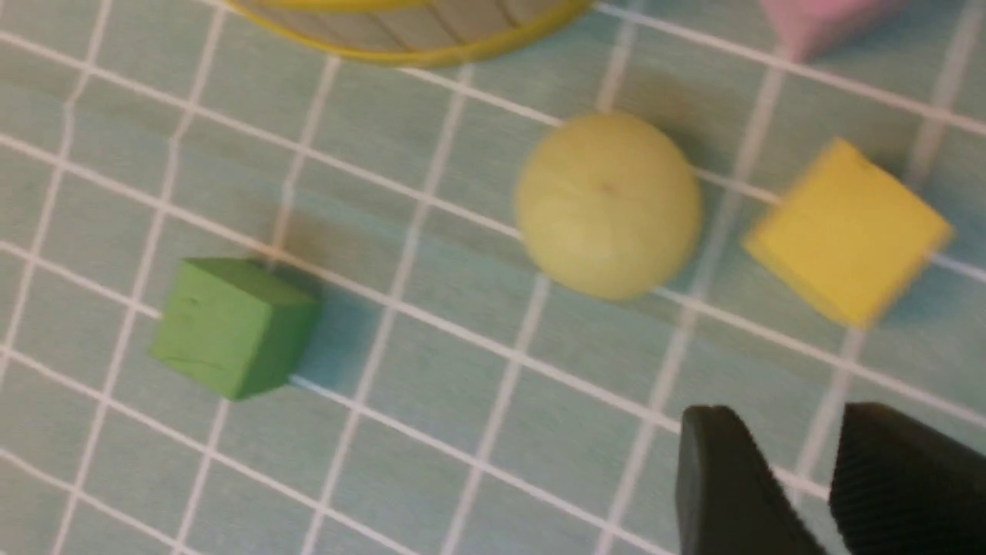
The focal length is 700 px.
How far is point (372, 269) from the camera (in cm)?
25.7
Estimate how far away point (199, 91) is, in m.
0.27
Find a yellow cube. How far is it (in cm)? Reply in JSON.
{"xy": [846, 231], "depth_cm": 18.9}
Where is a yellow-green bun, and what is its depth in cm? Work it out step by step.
Location: (609, 203)
Endpoints: (541, 140), (675, 273)
Size in pixels = sqrt((675 - 541)^2 + (273 - 140)^2) = 189 px
Physical size ≈ 5.8 cm
Distance from the camera = focal length * physical size / size in pixels = 700 * 5.8 / 189 = 21.5 cm
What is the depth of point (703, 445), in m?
0.10
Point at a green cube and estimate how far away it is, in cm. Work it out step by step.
Location: (231, 324)
Endpoints: (166, 302), (304, 351)
Size in pixels = sqrt((304 - 166)^2 + (351 - 302)^2) = 146 px
Physical size ≈ 4.9 cm
Distance from the camera = focal length * physical size / size in pixels = 700 * 4.9 / 146 = 23.5 cm
